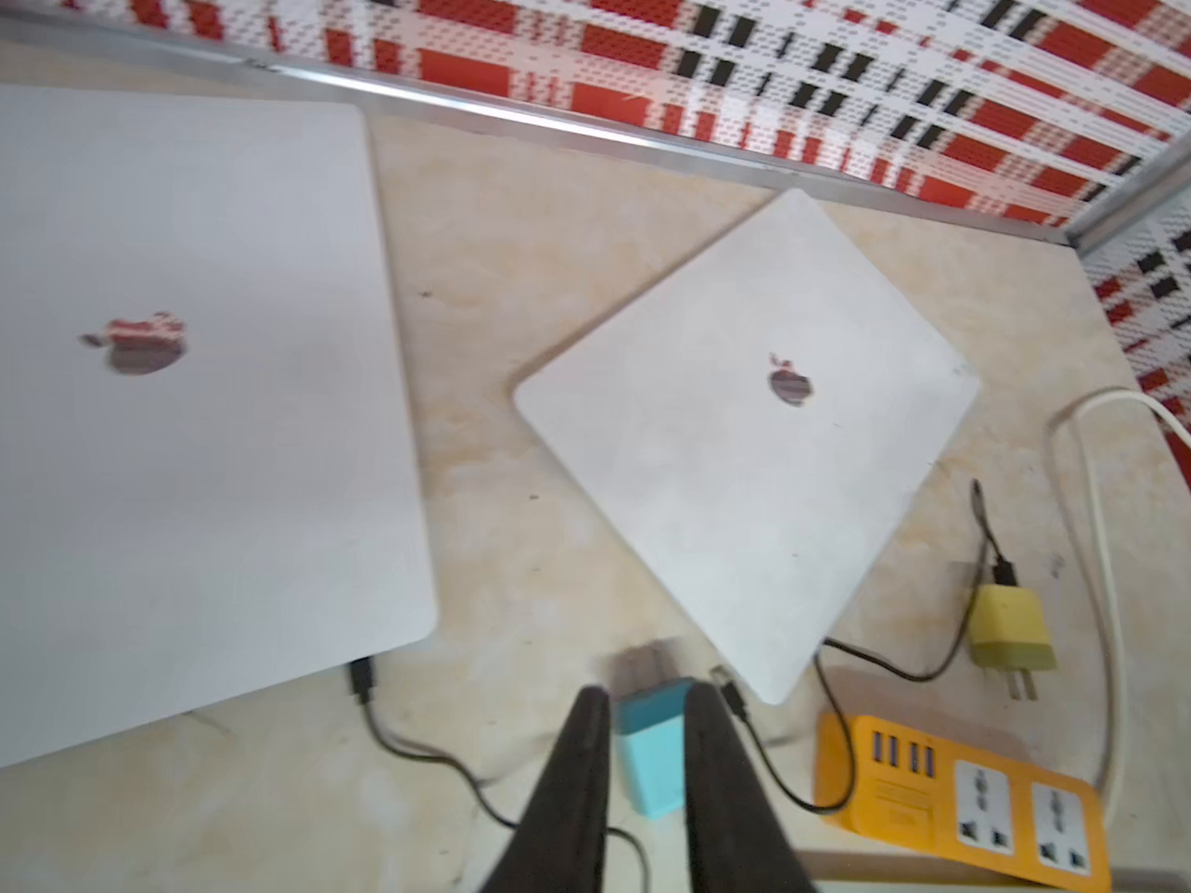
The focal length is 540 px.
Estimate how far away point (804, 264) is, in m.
0.407
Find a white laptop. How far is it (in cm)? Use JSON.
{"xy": [147, 525], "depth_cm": 22.2}
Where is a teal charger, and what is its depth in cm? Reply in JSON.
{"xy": [652, 755], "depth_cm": 23.5}
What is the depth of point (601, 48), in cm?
41.1
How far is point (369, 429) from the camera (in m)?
0.262
